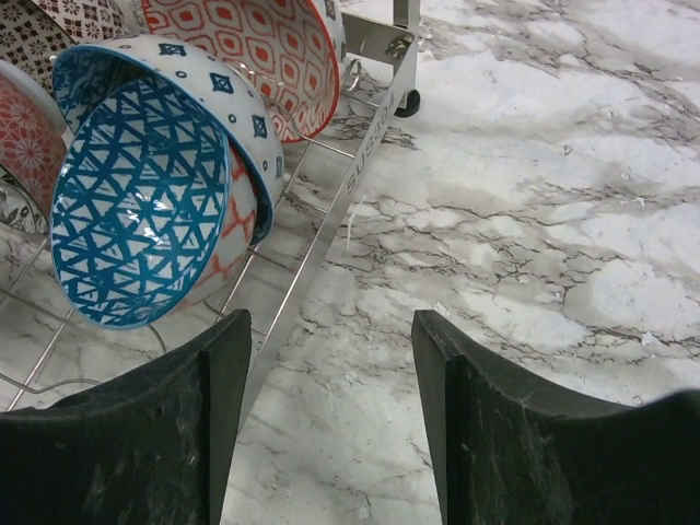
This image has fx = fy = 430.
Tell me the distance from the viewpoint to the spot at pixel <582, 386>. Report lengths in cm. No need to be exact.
About 25 cm from the camera.

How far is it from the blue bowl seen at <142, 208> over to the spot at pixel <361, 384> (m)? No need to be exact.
roughly 0.16 m

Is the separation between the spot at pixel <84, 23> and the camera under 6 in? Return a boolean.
False

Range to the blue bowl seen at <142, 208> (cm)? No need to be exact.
Estimated at 24 cm.

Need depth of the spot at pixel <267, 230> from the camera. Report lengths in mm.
The camera is 219 mm from the spot at pixel <267, 230>.

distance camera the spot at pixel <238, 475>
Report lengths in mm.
The depth is 246 mm.

